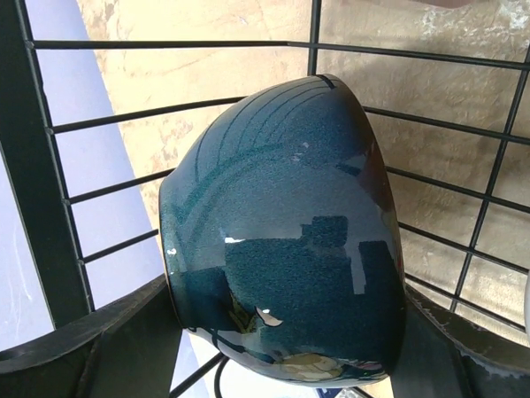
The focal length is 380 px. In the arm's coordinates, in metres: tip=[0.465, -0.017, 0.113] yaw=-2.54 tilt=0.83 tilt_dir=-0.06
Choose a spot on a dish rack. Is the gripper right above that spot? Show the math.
Dish rack: at (4, 48)
Spot straight below the gripper: (396, 214)
Offset right in the image ≈ -0.055 m
Offset up in the image ≈ 0.080 m
Image right, in the arm's axes = (cos(yaw), sin(yaw)) = (cos(-2.54), sin(-2.54)) = (-0.824, -0.566)
Image up, in the arm's axes = (-sin(yaw), cos(yaw)) = (0.566, -0.824)
Move = offset right · image right + offset up · image up = -0.055 · (-0.824, -0.566) + 0.080 · (0.566, -0.824) = (0.091, -0.035) m
Goal = tip + move = (0.465, -0.017) + (0.091, -0.035) = (0.556, -0.052) m
Distance to move = √(0.091² + (-0.035)²) = 0.097 m
Lined up (within 0.02 m)? 0.097 ≥ 0.02, so no
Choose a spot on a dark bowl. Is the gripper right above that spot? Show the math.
Dark bowl: at (280, 232)
Spot straight below the gripper: (396, 214)
Offset right in the image ≈ 0.026 m (as if seen from straight overhead; perspective puts the point's pixel left of the landing spot)
Offset up in the image ≈ 0.037 m (as if seen from straight overhead; perspective puts the point's pixel below the landing spot)
Image right, in the arm's axes = (cos(yaw), sin(yaw)) = (cos(-2.54), sin(-2.54)) = (-0.824, -0.566)
Image up, in the arm's axes = (-sin(yaw), cos(yaw)) = (0.566, -0.824)
Move = offset right · image right + offset up · image up = 0.026 · (-0.824, -0.566) + 0.037 · (0.566, -0.824) = (0.000, -0.045) m
Goal = tip + move = (0.465, -0.017) + (0.000, -0.045) = (0.465, -0.062) m
Distance to move = √(0.000² + (-0.045)²) = 0.045 m
Lined up (within 0.02 m)? 0.045 ≥ 0.02, so no
